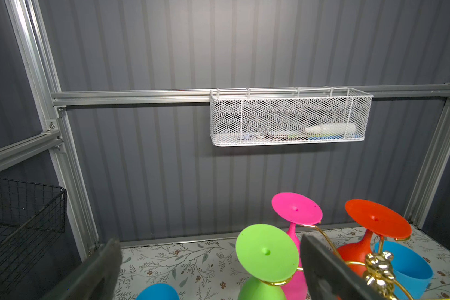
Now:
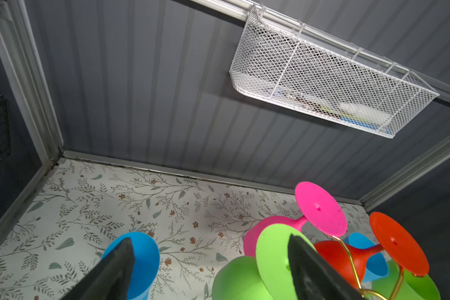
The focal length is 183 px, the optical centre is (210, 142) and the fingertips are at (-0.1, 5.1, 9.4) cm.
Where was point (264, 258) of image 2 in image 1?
[244, 255]
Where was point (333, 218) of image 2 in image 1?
[309, 213]
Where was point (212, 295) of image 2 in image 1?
out of view
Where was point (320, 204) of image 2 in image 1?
[297, 206]
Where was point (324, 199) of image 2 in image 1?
[300, 202]
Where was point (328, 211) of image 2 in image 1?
[305, 209]
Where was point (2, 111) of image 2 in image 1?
[62, 198]
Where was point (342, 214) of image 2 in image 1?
[317, 208]
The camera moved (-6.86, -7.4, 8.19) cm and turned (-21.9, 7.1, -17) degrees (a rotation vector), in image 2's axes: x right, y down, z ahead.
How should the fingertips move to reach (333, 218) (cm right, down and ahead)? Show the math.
In image 1: (309, 213)
Lens distortion: small
Without the rotation = (309, 213) rotated by (21.9, -7.1, 17) degrees = (263, 158)
Shift in x = 263 - 333 = -70 px
Pixels from centre = 263 - 210 = 53 px
Depth = (focal length × move right - pixels from centre × move ahead) / shift = (183 × (-6.86) - 53 × 8.19) / (-70) = (-1255.38 - 434.07) / (-70) = -1689.45 / (-70) = 24.1 cm
Right of the camera ≈ 16.2 cm
Down from the camera ≈ 9.3 cm
From the fingertips = (right, down, depth) - fingertips = (16.2, 9.3, 24.1) - (-0.1, 5.1, 9.4) = (16.3, 4.2, 14.7) cm
Between the fingers? no
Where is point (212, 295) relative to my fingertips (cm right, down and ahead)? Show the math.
In image 1: out of view, so can't triangulate
Depth ≈ 27.5 cm
Right of the camera ≈ 0.3 cm
Down from the camera ≈ 21.5 cm
From the fingertips = (right, down, depth) - fingertips = (0.3, 21.5, 27.5) - (-0.1, 5.1, 9.4) = (0.4, 16.4, 18.1) cm
Between the fingers? no
